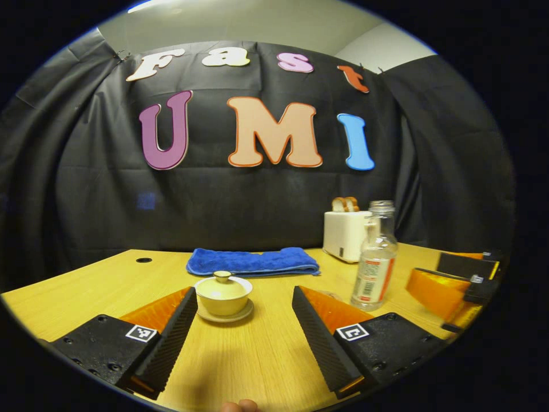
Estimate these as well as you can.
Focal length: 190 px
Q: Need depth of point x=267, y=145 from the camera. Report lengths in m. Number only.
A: 0.576
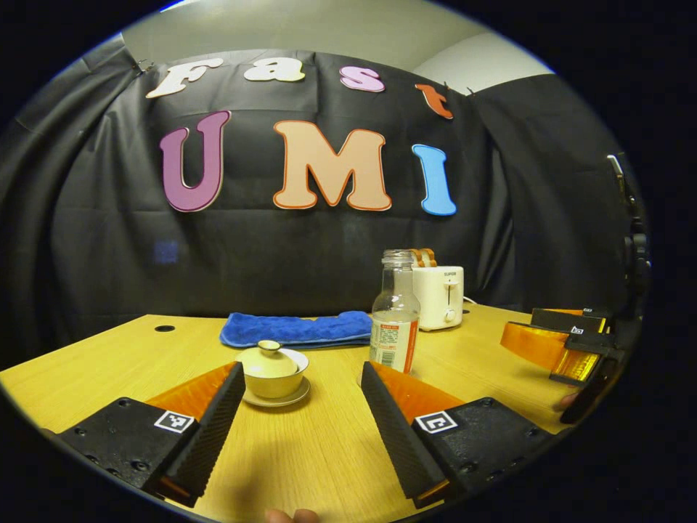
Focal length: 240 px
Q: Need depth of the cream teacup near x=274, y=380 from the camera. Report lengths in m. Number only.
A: 0.194
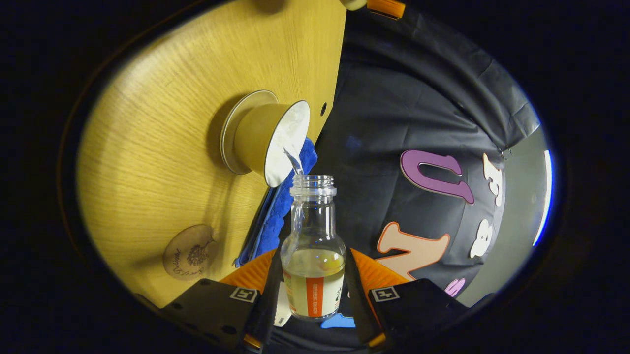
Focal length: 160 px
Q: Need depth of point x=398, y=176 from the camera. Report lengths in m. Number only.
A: 0.526
